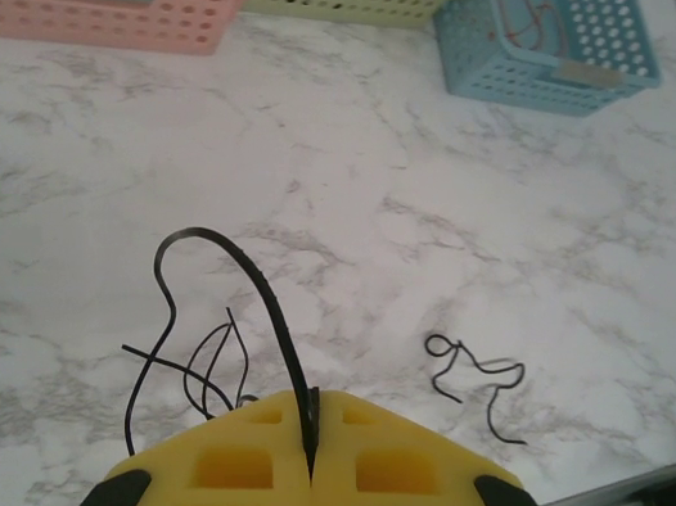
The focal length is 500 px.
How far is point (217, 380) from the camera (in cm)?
33.5
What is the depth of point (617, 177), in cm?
55.7
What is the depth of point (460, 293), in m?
0.43
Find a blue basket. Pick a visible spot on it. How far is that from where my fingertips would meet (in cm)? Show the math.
Where the fingertips would meet: at (313, 421), depth ≈ 9.5 cm
Blue basket: at (548, 35), depth ≈ 57.4 cm
Ahead = object depth - fingertip depth = 57.4 - 9.5 = 47.9 cm
Right of the fingertips ≈ 27.7 cm
Down from the fingertips ≈ -29.5 cm
Distance = √(ahead² + right² + down²) = √(47.9² + 27.7² + (-29.5)²) = 62.7 cm
